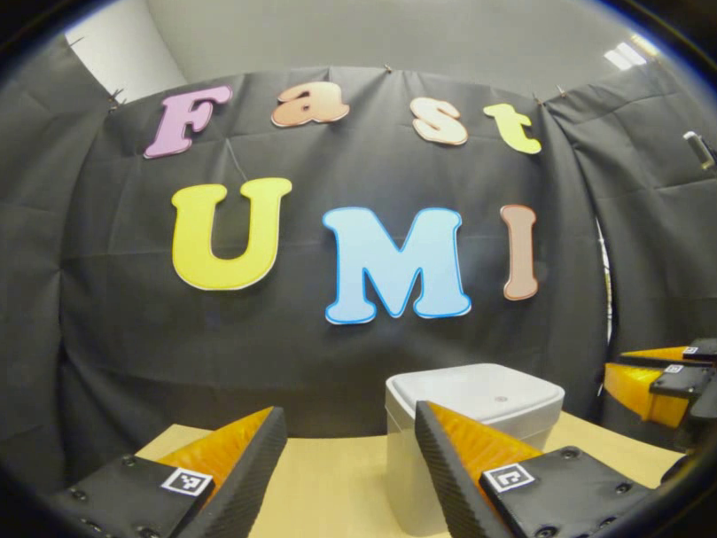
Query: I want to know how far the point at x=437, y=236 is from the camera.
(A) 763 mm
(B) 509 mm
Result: A
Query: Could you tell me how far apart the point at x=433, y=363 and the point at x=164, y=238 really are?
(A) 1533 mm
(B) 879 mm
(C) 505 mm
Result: B
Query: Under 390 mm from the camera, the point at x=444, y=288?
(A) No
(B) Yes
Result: A
